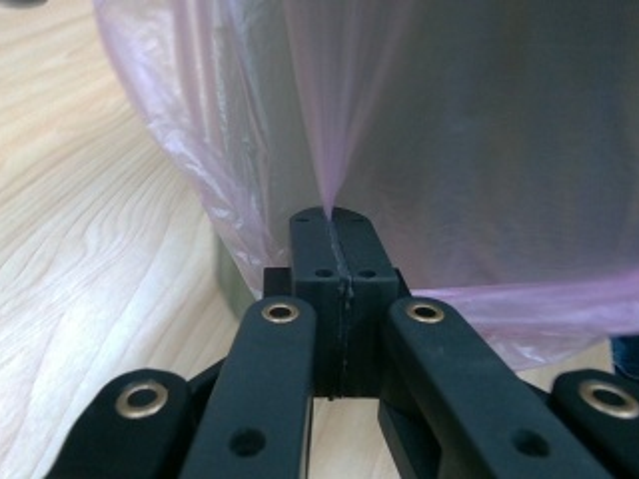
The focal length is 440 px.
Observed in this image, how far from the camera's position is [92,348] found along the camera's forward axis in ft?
0.59

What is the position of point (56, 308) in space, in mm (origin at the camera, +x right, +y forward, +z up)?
(-117, 185, -31)

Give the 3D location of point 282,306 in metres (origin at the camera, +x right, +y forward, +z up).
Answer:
(-0.007, 0.077, -0.012)

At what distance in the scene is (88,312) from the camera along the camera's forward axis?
0.19 metres

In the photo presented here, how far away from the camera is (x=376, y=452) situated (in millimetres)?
183

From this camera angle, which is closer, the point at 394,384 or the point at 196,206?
the point at 394,384

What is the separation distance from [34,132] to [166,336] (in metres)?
0.16

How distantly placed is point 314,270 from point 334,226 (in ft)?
0.09

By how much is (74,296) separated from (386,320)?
0.17 meters

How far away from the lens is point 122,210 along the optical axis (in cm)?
23.1

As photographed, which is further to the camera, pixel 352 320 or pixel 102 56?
pixel 102 56

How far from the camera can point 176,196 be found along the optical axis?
0.25 metres

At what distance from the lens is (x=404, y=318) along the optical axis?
7.6 centimetres

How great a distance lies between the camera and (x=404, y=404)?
0.08 metres

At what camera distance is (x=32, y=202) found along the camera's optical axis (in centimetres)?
21.8

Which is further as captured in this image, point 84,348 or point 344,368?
point 84,348

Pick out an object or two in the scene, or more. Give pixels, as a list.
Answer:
- pink bag (328, 150)
- bin wall (508, 130)

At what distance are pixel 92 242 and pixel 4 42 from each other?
21.2cm
